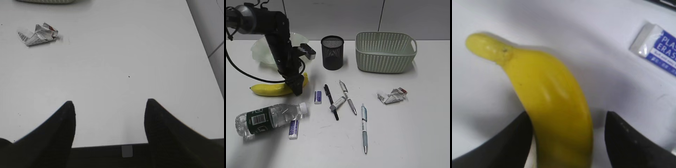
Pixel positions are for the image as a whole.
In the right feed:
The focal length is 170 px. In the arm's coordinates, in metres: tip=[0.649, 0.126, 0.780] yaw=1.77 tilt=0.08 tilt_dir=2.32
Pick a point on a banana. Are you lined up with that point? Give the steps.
Banana: pixel (549, 105)
Spot straight below the gripper: (567, 123)
Error right in the image ≈ -0.011 m
Error up in the image ≈ 0.022 m
Image right, in the arm's axes = (cos(yaw), sin(yaw)) = (cos(1.77), sin(1.77)) = (-0.198, 0.980)
Image up, in the arm's axes = (-sin(yaw), cos(yaw)) = (-0.980, -0.198)
Move = error right × image right + error up × image up = -0.011 × (-0.198, 0.980) + 0.022 × (-0.980, -0.198) = (-0.019, -0.015) m
Target = tip + move = (0.649, 0.126) + (-0.019, -0.015) = (0.630, 0.111) m
Distance to move = √((-0.019)² + (-0.015)²) = 0.024 m
Lined up (within 0.02 m)? 0.024 ≥ 0.02, so no
